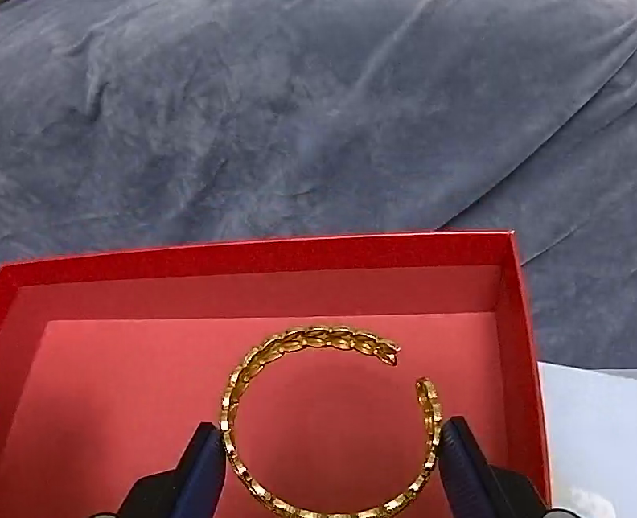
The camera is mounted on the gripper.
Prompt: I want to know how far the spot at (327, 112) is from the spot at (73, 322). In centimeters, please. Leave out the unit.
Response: 39.9

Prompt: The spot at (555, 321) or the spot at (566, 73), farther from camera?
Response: spot at (555, 321)

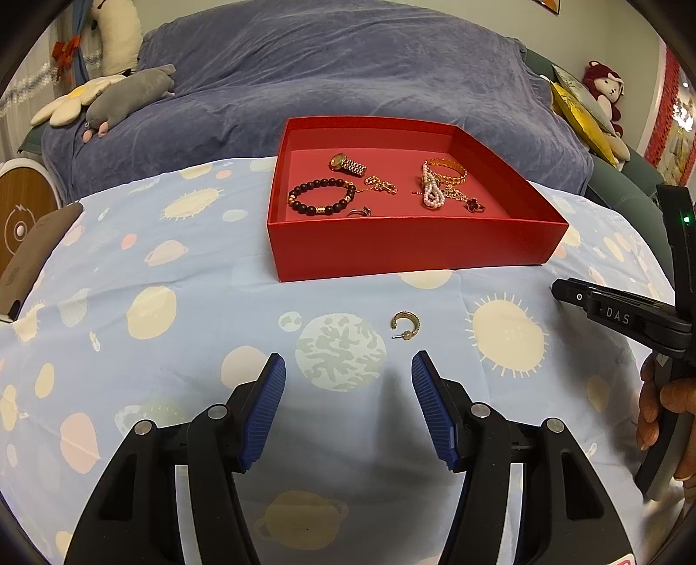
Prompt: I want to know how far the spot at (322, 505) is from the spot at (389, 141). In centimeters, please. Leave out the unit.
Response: 39.2

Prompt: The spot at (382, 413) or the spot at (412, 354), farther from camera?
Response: spot at (412, 354)

